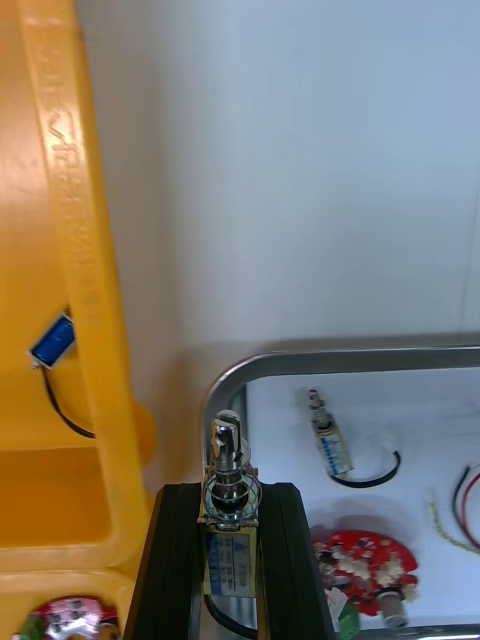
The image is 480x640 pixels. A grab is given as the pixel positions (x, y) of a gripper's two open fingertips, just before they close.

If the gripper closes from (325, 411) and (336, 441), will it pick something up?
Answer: No

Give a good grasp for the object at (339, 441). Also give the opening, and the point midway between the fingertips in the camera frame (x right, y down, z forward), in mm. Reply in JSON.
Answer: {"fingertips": [[294, 434], [353, 414]], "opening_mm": 36, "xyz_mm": [55, 67, 231]}

